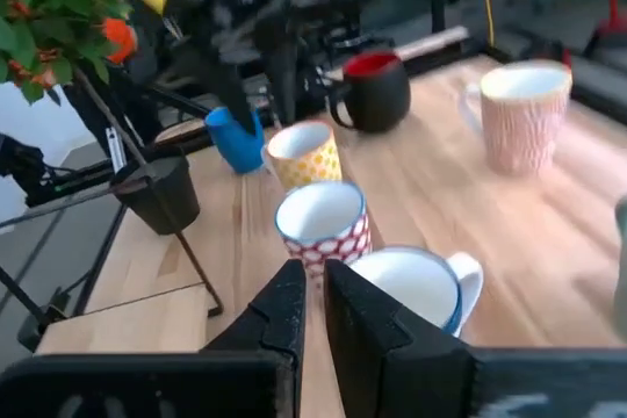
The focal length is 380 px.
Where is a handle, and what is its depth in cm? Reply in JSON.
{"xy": [466, 267], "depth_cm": 26.9}
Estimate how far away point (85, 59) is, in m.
0.443
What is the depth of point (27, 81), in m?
0.410
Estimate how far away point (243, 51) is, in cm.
28.8
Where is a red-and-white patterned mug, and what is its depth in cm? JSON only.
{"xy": [322, 221], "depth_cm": 37.9}
